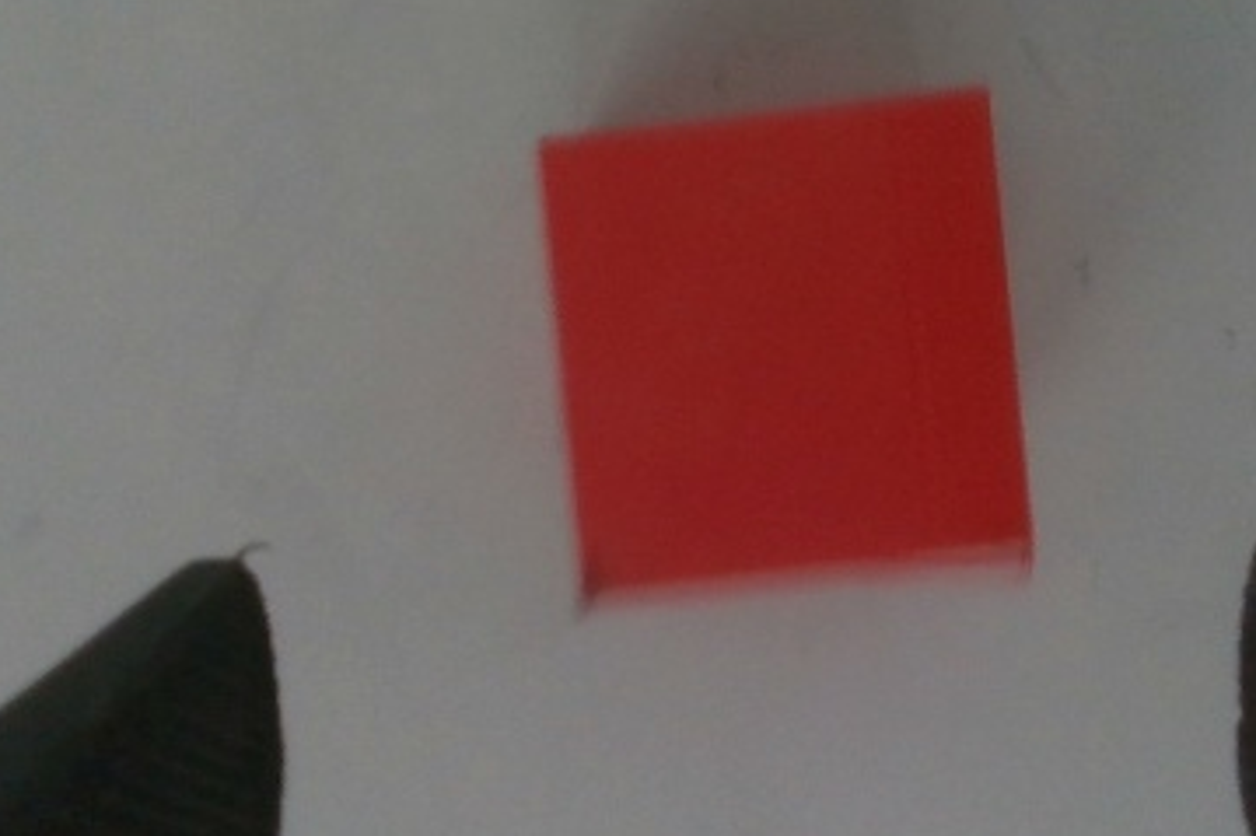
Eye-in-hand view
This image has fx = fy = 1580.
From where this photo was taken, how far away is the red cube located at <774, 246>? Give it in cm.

17.8

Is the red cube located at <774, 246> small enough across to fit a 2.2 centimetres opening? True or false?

false

